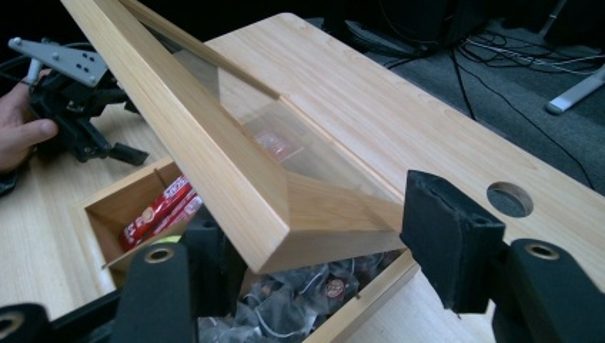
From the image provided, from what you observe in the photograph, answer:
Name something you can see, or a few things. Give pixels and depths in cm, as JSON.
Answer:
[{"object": "lid", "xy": [216, 163], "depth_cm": 6.6}]

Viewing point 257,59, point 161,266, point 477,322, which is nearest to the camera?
point 161,266

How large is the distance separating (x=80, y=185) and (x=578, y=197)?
0.596 meters

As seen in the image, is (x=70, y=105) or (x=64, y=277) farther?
(x=70, y=105)

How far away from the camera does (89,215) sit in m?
0.276

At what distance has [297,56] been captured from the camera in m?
0.547

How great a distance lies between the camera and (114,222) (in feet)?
1.002

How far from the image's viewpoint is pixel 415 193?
9.1 cm

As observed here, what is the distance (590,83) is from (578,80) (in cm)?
7.1

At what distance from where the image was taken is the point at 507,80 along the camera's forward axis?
1549mm

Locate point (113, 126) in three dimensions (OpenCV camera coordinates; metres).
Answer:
(-0.274, -0.065, 0.449)

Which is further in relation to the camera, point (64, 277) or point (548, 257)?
point (64, 277)

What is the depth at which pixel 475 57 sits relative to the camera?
167.4 cm

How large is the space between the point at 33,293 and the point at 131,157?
0.166 meters

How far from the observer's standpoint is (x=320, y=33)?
596mm

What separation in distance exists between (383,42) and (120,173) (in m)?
1.614

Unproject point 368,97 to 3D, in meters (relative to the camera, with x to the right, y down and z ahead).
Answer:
(0.102, -0.112, 0.473)

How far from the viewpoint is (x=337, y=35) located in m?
1.659
